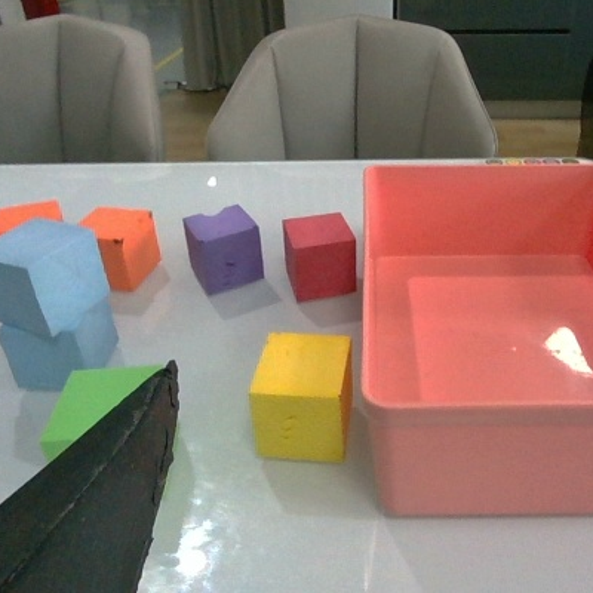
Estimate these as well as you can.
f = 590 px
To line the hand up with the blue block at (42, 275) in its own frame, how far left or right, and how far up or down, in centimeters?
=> Go 22.5 centimeters left and 15.5 centimeters down.
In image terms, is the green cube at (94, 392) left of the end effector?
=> yep
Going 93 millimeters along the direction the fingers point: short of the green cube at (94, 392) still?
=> yep
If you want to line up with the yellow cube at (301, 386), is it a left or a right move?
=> Looks like left.
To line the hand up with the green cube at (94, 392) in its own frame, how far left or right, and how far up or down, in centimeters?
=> The gripper should go 17.3 centimeters left and 20.1 centimeters down.
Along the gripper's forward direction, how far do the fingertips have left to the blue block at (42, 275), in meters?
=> Still 0.269 meters.
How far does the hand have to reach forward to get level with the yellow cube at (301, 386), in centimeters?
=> Approximately 20.7 centimeters.
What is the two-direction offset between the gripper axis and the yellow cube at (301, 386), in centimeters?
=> Move 4.0 centimeters left and 19.9 centimeters down.
